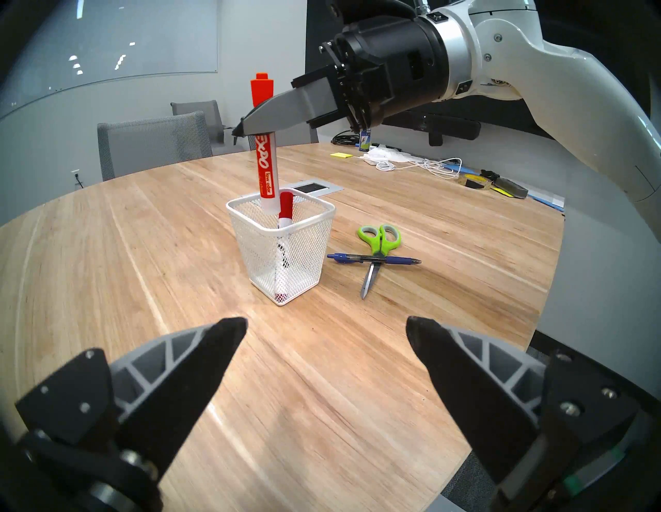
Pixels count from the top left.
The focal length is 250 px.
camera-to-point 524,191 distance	74 centimetres
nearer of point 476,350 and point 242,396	point 476,350
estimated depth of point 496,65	17 centimetres
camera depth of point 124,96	173 centimetres
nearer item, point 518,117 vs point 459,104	point 518,117
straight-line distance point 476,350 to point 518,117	109 centimetres
